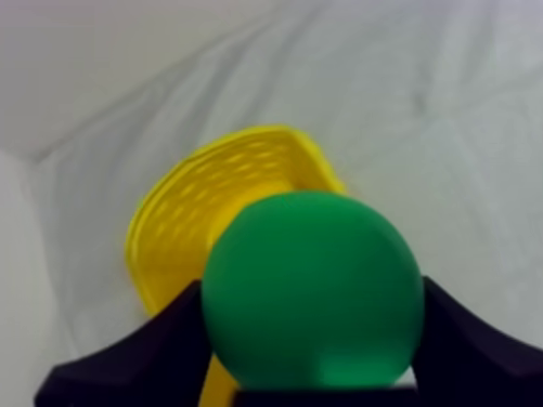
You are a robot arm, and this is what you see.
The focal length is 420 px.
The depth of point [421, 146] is forty centimetres.
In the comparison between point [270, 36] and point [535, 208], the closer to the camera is point [535, 208].
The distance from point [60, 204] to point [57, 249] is six centimetres.
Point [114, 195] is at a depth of fifty-one centimetres.
